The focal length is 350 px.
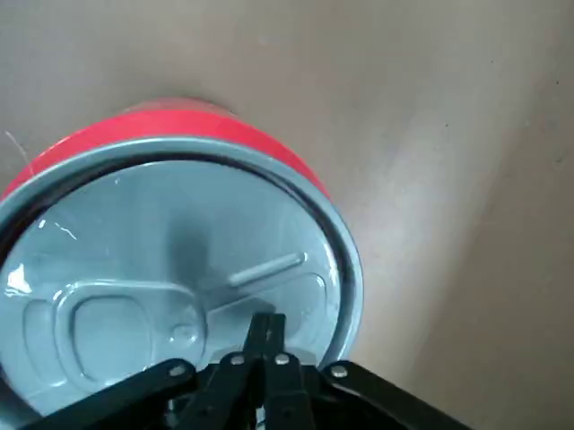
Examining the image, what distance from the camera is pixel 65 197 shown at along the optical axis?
127 millimetres

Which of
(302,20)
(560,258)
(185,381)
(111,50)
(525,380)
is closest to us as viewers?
(185,381)

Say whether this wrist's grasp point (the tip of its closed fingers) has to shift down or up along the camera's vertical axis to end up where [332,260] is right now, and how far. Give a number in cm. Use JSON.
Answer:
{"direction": "up", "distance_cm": 3.3}

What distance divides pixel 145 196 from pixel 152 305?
4.7cm

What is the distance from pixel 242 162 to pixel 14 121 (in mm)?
257

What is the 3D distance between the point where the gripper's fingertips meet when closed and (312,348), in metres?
0.025

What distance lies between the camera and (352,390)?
0.095 metres

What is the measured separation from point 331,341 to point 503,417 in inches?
24.88

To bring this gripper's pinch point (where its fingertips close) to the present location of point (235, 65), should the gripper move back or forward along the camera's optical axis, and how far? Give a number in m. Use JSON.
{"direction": "forward", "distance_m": 0.156}

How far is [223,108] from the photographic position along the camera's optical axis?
32.0 centimetres

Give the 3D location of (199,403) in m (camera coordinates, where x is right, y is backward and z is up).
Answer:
(-0.021, -0.081, -0.043)

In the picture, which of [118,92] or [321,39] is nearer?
[118,92]

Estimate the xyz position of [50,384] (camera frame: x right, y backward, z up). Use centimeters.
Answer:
(-9.9, -14.4, -6.9)

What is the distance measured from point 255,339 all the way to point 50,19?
298 mm

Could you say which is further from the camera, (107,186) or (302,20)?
(302,20)

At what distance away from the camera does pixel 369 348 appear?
0.466m

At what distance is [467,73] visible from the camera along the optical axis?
1.238 feet

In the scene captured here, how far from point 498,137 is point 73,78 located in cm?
44.8

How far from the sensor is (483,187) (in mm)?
433

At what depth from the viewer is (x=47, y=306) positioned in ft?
0.446

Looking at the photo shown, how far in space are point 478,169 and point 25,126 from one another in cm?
47.0

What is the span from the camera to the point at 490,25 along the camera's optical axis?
367 mm

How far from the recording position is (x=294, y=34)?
0.317 meters

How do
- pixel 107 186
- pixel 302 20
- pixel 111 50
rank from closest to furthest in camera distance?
pixel 107 186 → pixel 111 50 → pixel 302 20

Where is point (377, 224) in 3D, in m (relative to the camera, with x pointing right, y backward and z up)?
(0.104, -0.407, -0.005)

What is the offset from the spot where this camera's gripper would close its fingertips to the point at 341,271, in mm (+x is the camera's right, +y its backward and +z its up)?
(33, -6, 26)

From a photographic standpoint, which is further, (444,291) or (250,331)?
(444,291)
